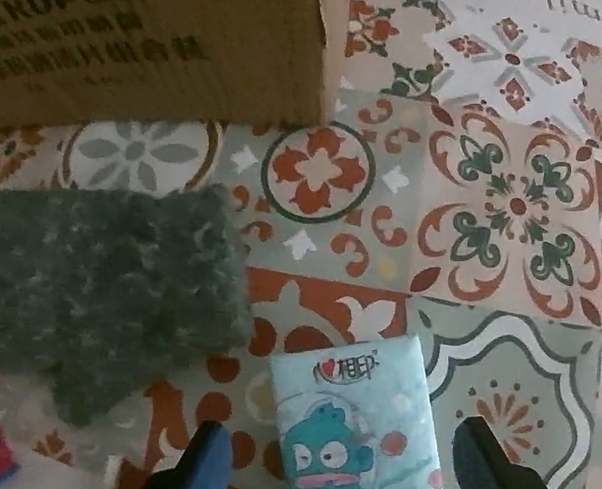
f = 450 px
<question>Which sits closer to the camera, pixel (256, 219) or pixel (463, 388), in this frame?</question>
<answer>Pixel (463, 388)</answer>
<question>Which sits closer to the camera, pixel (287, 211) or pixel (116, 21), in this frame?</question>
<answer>Pixel (116, 21)</answer>
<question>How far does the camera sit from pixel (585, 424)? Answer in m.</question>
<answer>0.149 m</answer>
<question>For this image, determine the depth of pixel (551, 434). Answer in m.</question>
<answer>0.149 m</answer>
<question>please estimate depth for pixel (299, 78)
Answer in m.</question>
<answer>0.168 m</answer>
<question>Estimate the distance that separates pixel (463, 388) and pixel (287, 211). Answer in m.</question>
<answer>0.103 m</answer>
